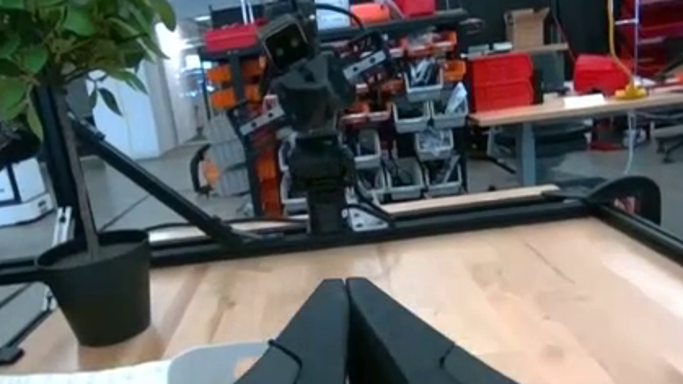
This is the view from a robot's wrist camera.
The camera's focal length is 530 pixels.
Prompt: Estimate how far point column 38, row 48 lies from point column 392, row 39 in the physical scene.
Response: approx 1.82 meters

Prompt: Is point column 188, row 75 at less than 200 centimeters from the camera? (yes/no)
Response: No

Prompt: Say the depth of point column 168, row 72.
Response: Maybe 4.38 meters.

